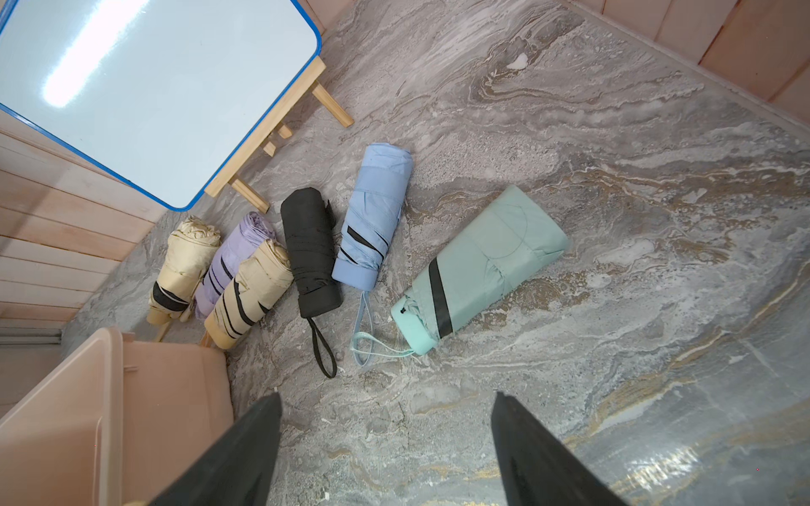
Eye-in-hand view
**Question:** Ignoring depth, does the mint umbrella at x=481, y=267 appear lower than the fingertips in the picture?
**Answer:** No.

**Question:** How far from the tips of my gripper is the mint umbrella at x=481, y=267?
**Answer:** I estimate 0.176 metres.

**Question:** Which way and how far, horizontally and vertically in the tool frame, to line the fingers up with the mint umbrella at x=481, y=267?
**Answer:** Move the gripper 0.079 metres to the right and 0.035 metres down.

